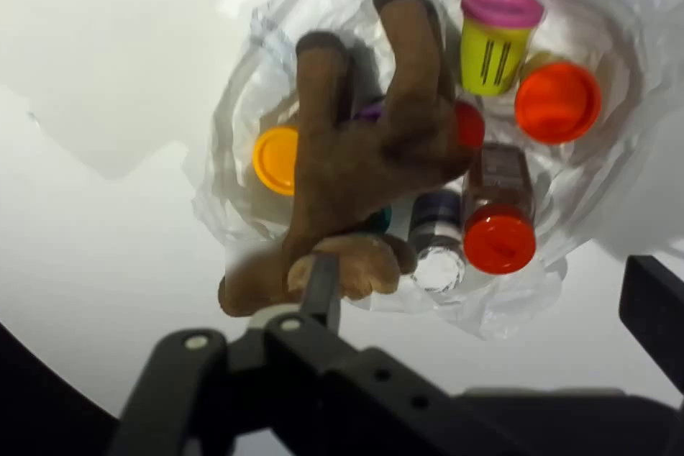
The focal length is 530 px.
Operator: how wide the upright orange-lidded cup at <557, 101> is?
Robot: 5.3 cm.
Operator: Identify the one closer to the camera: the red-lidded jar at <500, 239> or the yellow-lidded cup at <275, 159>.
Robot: The red-lidded jar.
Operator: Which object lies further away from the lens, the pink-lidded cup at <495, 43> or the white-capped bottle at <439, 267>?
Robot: The white-capped bottle.
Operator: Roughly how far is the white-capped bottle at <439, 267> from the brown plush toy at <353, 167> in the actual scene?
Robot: 12.2 cm.
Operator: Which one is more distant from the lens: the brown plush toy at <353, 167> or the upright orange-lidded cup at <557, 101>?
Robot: The upright orange-lidded cup.
